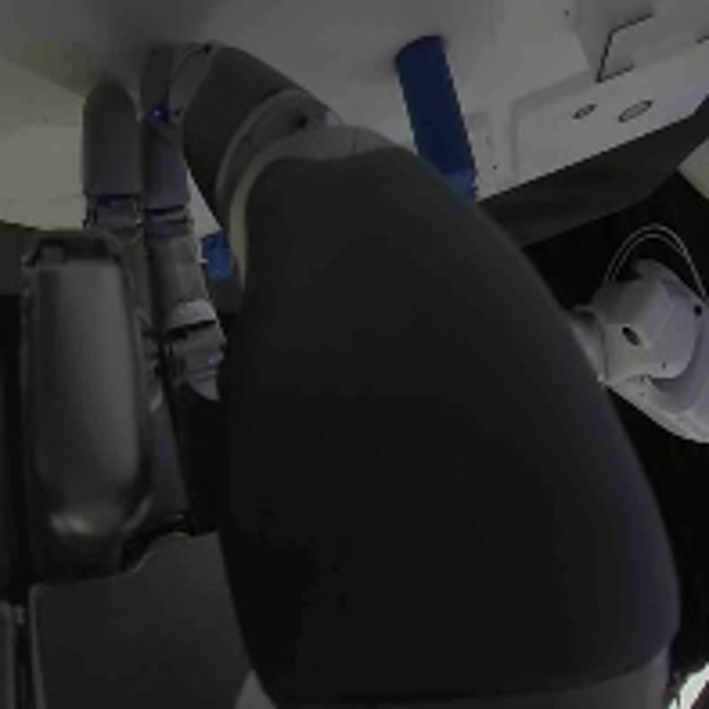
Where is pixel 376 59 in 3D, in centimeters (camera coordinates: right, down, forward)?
(0.8, -7.0, 13.4)

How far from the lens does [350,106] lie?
0.15 metres

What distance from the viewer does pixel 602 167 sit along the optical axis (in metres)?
0.42

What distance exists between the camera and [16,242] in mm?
219

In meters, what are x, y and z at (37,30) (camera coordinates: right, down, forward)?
(-0.066, -0.053, 0.078)

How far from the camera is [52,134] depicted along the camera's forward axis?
5.37 inches

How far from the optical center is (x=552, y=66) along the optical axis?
0.643 feet

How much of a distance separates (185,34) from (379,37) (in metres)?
0.06

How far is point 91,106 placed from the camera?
0.11 m

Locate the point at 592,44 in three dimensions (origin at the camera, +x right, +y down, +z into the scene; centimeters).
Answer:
(9.3, -8.7, 15.7)

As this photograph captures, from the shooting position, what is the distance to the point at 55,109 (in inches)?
4.90

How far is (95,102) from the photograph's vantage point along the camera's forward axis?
113mm

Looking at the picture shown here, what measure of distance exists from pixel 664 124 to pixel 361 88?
0.31 metres

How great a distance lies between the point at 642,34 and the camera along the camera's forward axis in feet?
0.47

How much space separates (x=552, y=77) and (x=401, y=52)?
4.46 inches
